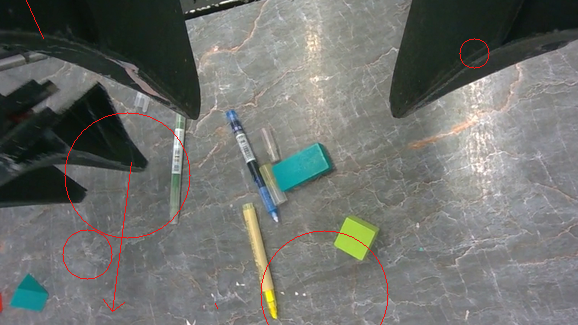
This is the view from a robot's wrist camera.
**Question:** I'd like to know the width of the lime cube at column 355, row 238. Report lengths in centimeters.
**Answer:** 2.6cm.

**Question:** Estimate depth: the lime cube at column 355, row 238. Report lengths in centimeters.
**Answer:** 25.6cm.

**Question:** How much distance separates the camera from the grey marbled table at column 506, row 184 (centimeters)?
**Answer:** 24.4cm.

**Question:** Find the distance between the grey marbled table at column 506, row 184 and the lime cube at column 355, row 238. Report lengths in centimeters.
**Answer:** 11.9cm.

